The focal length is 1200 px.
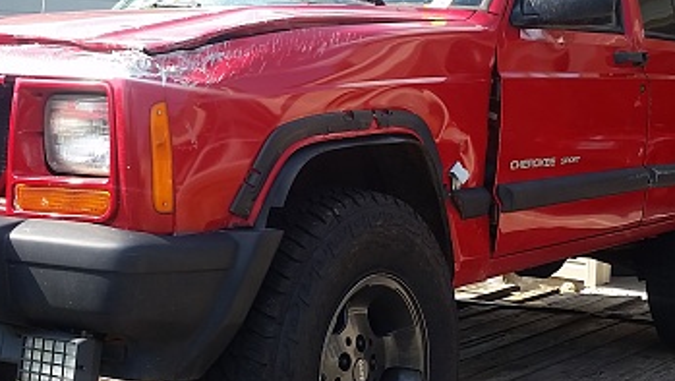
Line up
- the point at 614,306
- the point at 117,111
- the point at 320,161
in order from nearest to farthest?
the point at 117,111 → the point at 320,161 → the point at 614,306

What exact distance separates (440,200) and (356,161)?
0.99ft

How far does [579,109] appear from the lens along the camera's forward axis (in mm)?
4077

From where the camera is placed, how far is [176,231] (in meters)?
2.49

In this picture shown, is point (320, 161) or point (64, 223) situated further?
point (320, 161)

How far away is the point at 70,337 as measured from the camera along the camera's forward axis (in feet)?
7.98

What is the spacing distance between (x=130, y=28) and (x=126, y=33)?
118 mm

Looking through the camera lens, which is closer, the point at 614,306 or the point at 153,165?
the point at 153,165

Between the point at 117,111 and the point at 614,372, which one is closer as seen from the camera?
the point at 117,111

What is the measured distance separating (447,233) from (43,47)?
1.32 metres

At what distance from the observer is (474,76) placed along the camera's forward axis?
11.4 ft

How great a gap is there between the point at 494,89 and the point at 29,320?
1.69m

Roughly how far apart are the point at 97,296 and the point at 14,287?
7.7 inches

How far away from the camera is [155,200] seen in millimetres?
2444

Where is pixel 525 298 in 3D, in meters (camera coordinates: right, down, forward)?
(0.99, 0.57, 6.40)

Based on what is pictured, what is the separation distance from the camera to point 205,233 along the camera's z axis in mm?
2532

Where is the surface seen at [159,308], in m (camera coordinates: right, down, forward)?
(-0.36, 0.24, 2.41)

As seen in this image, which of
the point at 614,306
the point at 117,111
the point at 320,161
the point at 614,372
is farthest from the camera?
the point at 614,306

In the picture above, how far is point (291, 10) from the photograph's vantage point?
3.16 m

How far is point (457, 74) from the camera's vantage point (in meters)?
3.39

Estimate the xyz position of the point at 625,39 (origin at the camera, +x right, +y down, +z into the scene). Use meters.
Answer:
(1.06, -0.56, 4.46)

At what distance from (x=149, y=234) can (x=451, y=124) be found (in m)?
1.21

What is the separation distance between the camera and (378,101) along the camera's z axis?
3038 mm
